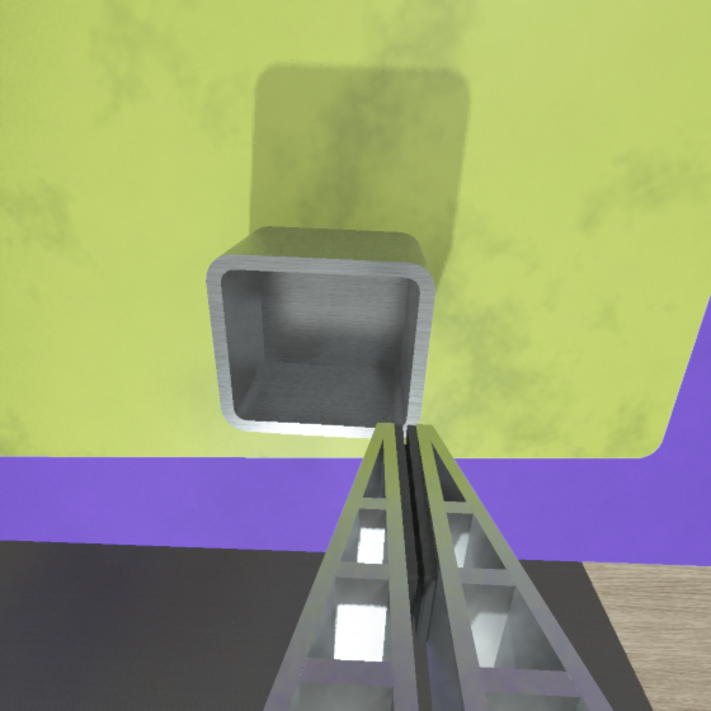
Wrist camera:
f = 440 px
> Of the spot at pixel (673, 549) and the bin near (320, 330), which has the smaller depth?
the bin near (320, 330)
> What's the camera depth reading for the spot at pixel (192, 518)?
33.5 cm
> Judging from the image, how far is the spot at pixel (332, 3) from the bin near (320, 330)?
15.5 cm
